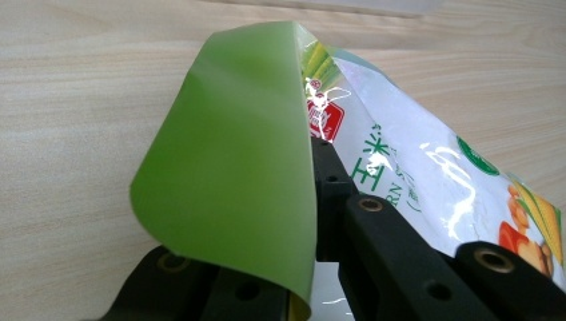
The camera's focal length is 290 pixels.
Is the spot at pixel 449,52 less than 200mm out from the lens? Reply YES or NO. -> NO
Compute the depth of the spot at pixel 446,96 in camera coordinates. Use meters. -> roughly 0.223m
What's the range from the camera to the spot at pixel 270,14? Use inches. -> roughly 7.0in
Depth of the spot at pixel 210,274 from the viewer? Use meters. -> roughly 0.063m
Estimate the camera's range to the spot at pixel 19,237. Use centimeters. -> roughly 9.6cm
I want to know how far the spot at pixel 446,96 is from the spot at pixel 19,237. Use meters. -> roughly 0.261m
